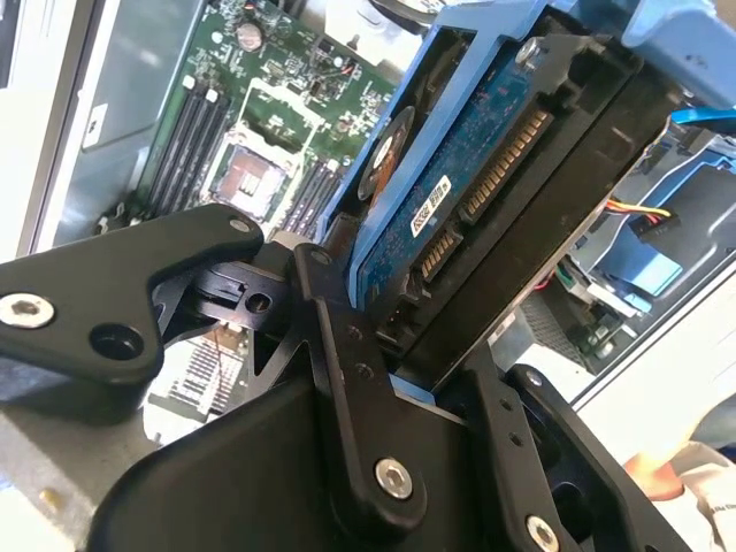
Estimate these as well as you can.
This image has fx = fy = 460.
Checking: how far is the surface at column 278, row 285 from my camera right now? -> 108 millimetres
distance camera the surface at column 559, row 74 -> 84 millimetres
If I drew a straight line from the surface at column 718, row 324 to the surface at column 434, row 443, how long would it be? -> 574 millimetres
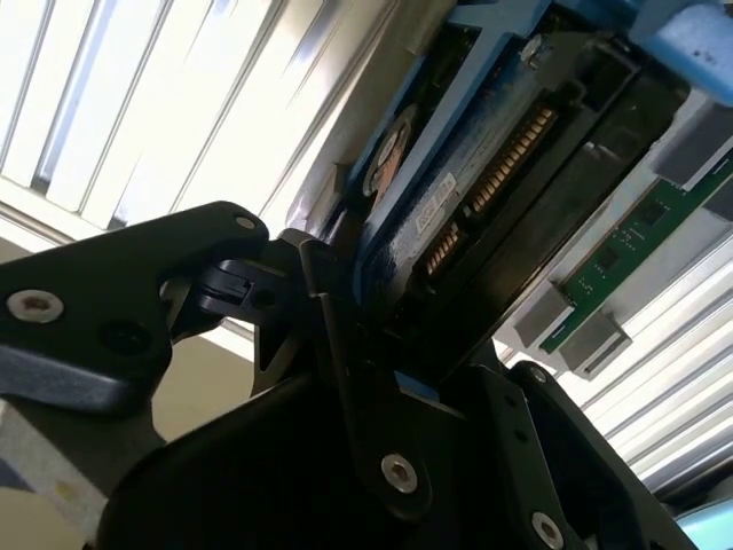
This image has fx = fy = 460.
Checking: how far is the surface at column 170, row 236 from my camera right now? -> 92 millimetres
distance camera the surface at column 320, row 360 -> 86 millimetres
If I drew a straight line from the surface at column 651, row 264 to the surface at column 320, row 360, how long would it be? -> 232 millimetres
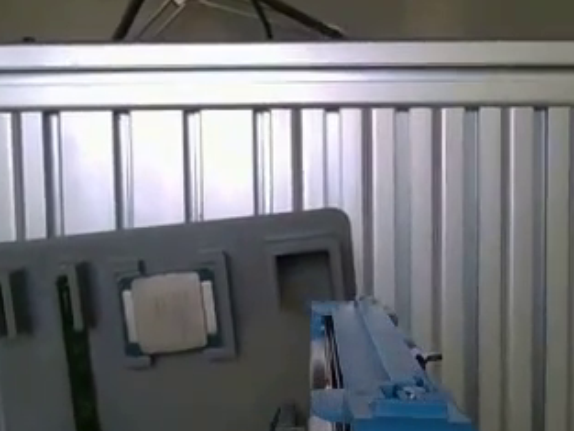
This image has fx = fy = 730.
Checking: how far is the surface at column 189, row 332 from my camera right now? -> 394 millimetres
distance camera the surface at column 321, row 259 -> 407 millimetres
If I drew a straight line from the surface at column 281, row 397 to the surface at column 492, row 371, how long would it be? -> 123 millimetres
